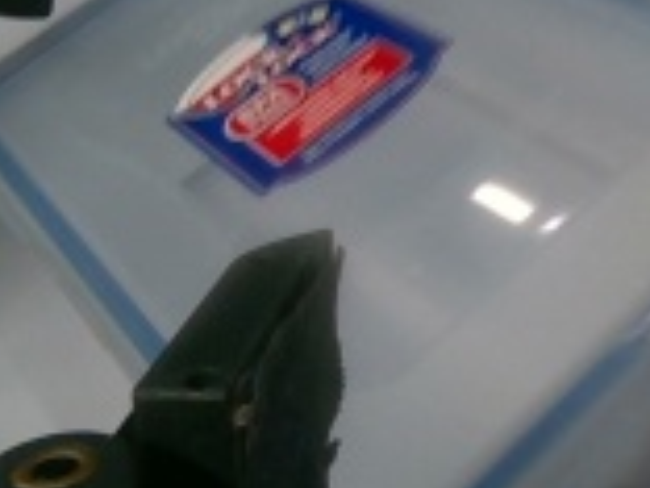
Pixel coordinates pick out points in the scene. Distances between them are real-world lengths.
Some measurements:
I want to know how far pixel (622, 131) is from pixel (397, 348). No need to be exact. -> Around 0.06 m.
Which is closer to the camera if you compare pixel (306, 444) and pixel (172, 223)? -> Should be pixel (306, 444).
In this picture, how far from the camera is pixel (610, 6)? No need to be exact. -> 0.17 m.
